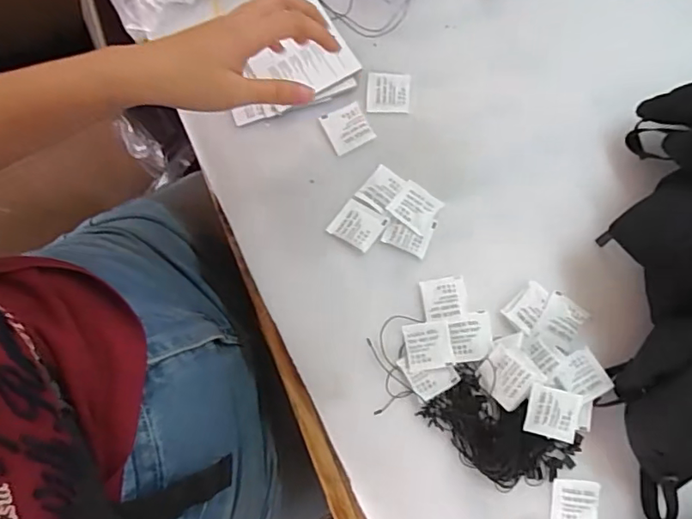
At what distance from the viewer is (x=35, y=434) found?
28.4 cm

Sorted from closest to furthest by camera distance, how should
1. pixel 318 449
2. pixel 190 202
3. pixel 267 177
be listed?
pixel 318 449, pixel 267 177, pixel 190 202

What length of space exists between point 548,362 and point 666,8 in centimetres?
35.2

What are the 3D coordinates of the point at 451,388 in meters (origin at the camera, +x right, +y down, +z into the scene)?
(0.090, 0.110, 0.447)

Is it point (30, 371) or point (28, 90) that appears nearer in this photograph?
point (30, 371)

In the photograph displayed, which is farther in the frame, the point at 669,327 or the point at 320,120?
the point at 320,120

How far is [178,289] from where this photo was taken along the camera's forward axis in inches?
19.20

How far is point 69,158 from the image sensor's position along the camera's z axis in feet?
2.450

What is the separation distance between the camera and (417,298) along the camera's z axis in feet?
1.533

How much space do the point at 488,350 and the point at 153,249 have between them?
0.329m

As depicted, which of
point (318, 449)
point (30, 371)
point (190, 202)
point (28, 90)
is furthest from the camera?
point (190, 202)

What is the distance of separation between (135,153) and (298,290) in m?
0.394

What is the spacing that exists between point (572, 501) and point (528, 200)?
0.871 feet

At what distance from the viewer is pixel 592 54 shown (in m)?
0.502

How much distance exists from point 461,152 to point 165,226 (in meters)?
0.302

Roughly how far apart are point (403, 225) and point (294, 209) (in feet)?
0.331

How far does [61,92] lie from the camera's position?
1.296 feet

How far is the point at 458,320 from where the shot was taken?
0.461 m

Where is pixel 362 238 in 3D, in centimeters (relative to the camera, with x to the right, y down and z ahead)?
(1.5, -1.9, 47.4)

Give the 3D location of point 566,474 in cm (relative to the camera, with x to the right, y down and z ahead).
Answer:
(18.6, 18.2, 43.0)

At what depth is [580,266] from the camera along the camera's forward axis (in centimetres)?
47.1

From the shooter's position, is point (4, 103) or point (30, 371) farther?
point (4, 103)

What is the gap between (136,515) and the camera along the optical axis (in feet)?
1.137
